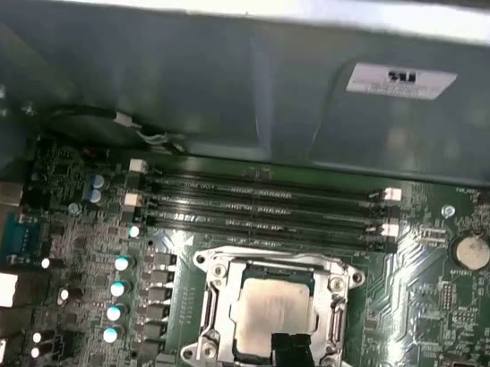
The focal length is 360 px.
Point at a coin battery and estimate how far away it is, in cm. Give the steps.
Position in the image: (472, 251)
Endpoints: (471, 236), (471, 270)
Apparent size = 270 - 236 = 34 px
True size ~ 2.0 cm
Depth = focal length * true size / apparent size = 360 * 2.0 / 34 = 21.2 cm
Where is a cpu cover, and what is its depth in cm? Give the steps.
Position in the image: (279, 260)
Endpoints: (201, 310), (347, 322)
Apparent size = sqrt((347 - 201)**2 + (322 - 310)**2) = 146 px
True size ~ 8.4 cm
Depth = focal length * true size / apparent size = 360 * 8.4 / 146 = 20.7 cm
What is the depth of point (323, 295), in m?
0.20
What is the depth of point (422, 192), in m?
0.22
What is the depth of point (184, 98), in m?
0.15
